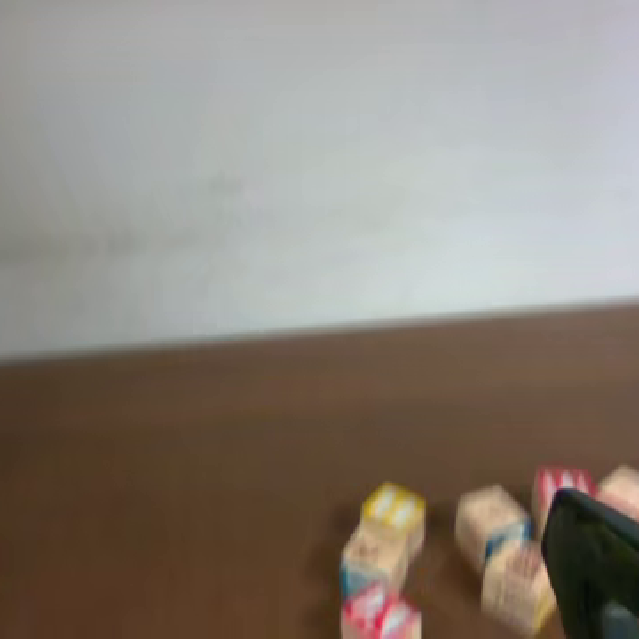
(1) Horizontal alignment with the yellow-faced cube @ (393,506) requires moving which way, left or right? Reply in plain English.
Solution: Right, that's it.
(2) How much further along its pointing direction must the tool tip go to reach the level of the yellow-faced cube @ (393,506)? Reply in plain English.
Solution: About 20.2 centimeters, forward only.
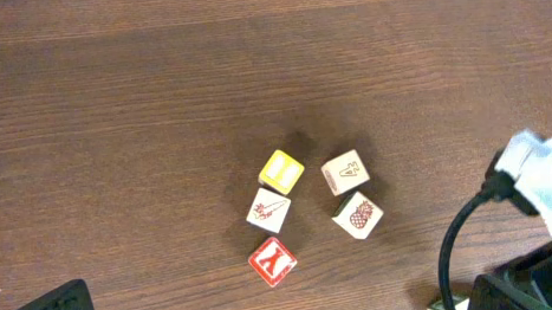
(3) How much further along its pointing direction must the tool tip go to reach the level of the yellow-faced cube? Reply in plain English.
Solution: About 22.8 centimeters, forward only.
